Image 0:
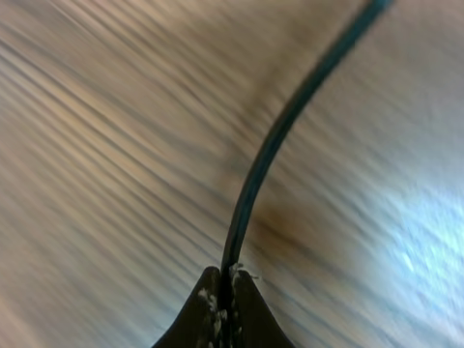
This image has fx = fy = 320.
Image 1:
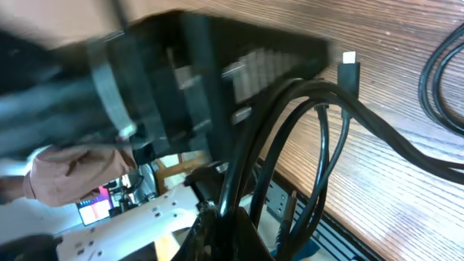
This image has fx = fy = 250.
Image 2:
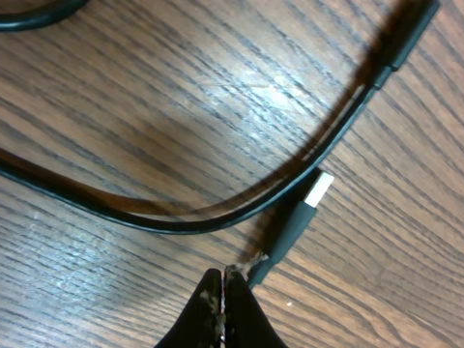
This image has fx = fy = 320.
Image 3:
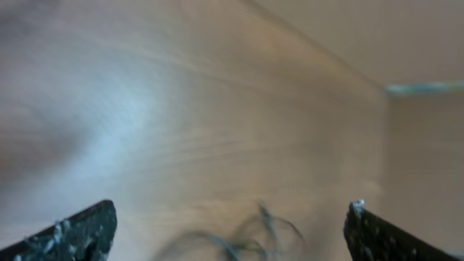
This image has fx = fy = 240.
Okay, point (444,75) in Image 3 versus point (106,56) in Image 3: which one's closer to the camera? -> Point (106,56) in Image 3.
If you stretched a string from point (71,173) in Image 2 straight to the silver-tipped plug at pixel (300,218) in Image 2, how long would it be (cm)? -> 8.3 centimetres.
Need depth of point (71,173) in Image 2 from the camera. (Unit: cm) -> 10.3 centimetres.
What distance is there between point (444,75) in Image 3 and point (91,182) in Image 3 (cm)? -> 103.5 centimetres.
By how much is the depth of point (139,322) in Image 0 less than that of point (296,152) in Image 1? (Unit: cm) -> 29.7 centimetres.
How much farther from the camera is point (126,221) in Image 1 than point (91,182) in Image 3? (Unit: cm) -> 6.8 centimetres.
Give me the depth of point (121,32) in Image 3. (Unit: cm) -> 30.1 centimetres.
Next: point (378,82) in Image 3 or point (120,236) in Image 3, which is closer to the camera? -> Point (120,236) in Image 3.
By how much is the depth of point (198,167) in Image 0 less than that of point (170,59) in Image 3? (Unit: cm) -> 22.0 centimetres.
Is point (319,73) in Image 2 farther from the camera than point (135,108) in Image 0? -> No.
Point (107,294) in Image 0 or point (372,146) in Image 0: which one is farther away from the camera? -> Point (107,294) in Image 0.
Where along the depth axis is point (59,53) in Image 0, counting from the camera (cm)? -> 13.9 centimetres.
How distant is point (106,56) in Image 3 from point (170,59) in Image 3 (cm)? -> 8.6 centimetres.
